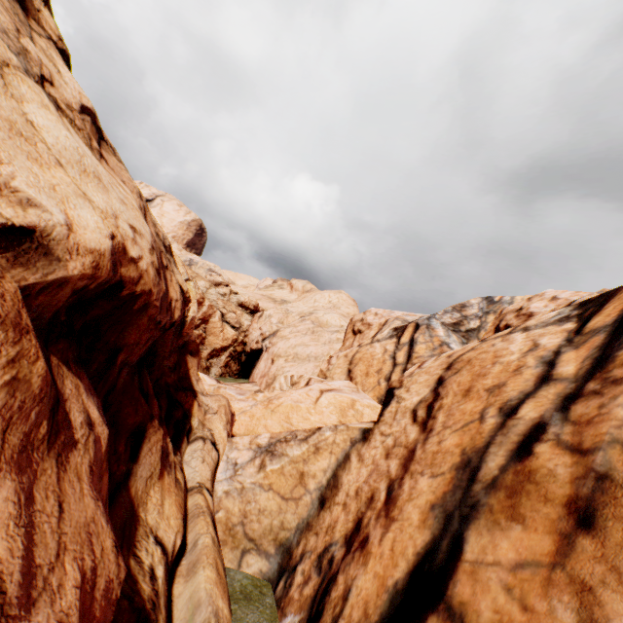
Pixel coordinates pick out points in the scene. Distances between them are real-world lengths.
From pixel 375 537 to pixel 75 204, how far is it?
909 centimetres

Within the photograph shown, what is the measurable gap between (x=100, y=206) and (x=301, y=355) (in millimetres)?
23516

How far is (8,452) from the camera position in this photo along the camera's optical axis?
316cm

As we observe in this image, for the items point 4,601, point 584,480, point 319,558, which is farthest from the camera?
point 319,558

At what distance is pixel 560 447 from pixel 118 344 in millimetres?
8402

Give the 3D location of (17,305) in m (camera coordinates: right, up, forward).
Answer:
(-3.42, 0.07, 3.62)

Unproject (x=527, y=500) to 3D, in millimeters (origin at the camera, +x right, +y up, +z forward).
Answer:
(3258, -2861, 4707)

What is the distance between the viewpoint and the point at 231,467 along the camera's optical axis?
41.4 feet

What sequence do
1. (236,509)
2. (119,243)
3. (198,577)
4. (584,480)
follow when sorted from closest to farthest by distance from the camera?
(584,480), (119,243), (198,577), (236,509)

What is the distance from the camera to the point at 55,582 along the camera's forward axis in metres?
3.07

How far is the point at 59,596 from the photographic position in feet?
9.95

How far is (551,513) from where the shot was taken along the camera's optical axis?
4254 millimetres

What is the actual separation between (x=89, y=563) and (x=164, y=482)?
5230 millimetres

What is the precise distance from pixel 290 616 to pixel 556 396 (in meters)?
8.57

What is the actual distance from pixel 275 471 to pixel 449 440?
703 centimetres

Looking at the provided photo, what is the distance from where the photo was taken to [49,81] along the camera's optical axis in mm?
6219

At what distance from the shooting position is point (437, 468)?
287 inches

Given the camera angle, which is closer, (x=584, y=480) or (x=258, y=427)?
(x=584, y=480)

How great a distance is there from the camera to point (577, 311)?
8.41 m

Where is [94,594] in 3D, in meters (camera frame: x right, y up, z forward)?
(-2.52, -3.29, 3.62)

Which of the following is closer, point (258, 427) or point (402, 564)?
point (402, 564)

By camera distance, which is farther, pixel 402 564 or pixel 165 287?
pixel 165 287

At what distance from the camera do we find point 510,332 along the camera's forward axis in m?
10.1
